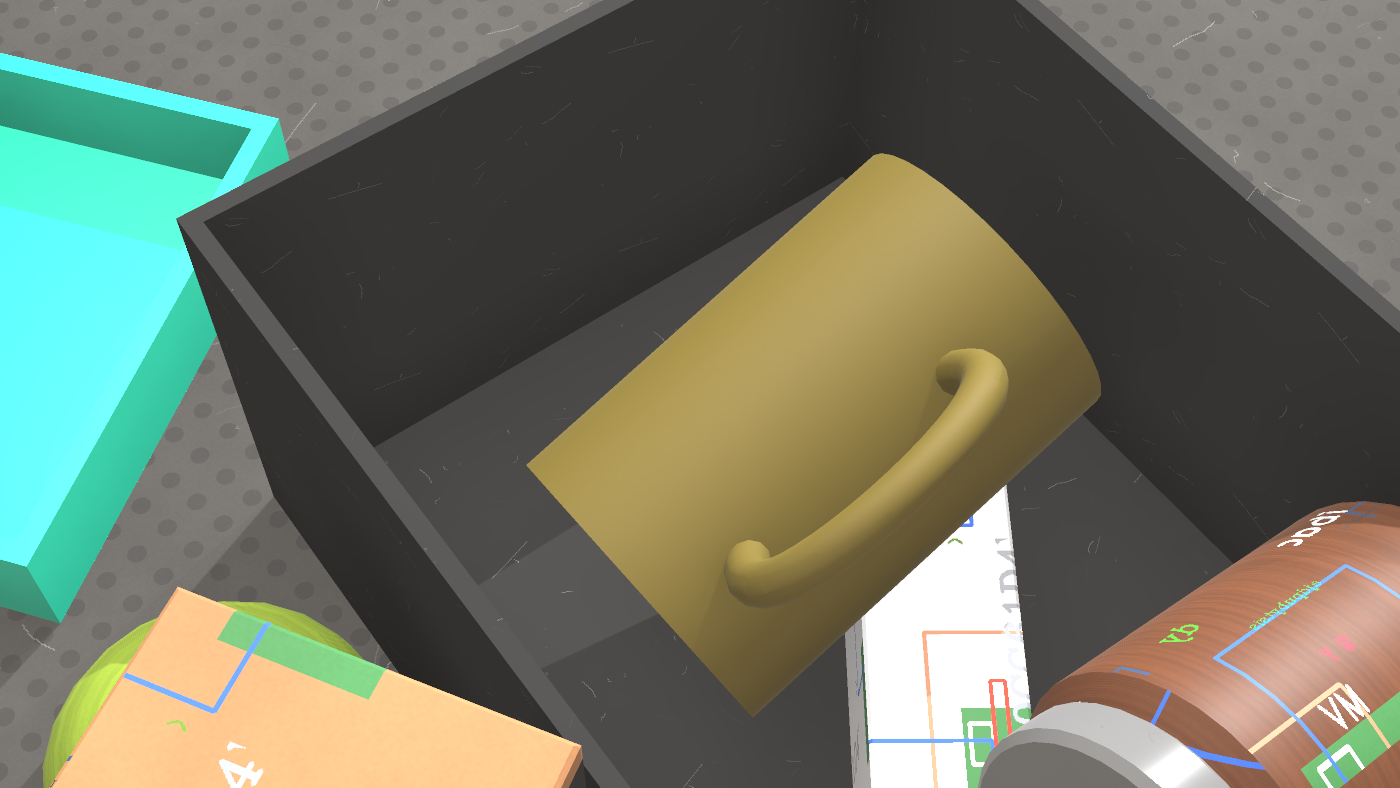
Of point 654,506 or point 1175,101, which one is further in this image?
point 1175,101

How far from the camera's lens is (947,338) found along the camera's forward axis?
1.355 feet

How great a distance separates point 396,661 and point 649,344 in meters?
0.12

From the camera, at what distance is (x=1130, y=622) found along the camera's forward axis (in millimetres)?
496

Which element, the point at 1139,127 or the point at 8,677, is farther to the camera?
the point at 8,677

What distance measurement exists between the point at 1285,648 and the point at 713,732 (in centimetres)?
15.8

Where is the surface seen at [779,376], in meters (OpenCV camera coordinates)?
(0.017, -0.004, 0.414)

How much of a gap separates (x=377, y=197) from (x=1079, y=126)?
171mm

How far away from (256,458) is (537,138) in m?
0.13

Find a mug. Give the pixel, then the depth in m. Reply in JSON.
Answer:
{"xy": [823, 425], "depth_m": 0.410}

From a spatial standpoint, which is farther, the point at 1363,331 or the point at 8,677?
the point at 8,677

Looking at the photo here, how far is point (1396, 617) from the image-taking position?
0.38m

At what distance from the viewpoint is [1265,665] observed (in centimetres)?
36.9

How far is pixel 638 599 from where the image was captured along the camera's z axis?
19.66 inches

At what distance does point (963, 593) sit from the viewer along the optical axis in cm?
44.9

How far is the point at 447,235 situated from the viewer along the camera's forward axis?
1.568 feet

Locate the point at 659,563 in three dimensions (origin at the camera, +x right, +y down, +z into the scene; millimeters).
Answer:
(-9, 36, 406)

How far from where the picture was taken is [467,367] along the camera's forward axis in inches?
20.71
